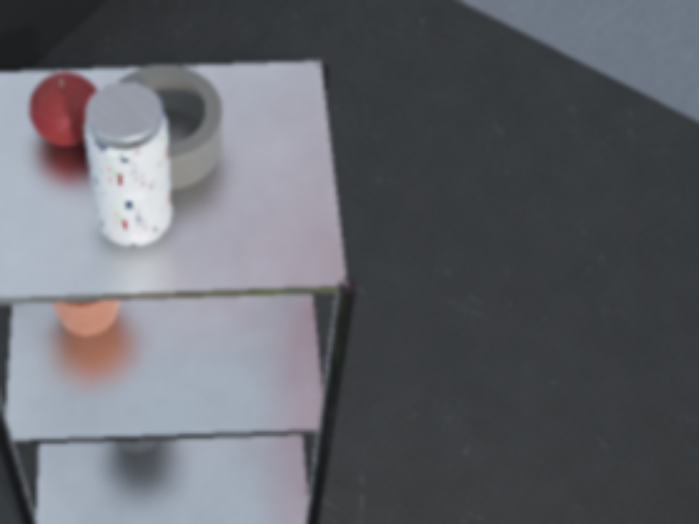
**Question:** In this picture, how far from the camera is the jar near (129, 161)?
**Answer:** It's 3.3 feet away.

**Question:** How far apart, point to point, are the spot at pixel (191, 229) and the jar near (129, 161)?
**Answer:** I get 0.4 feet.

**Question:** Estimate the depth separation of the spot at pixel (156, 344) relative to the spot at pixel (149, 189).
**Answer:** By about 1.1 feet.

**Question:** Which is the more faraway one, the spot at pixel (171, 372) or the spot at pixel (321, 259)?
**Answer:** The spot at pixel (171, 372) is more distant.

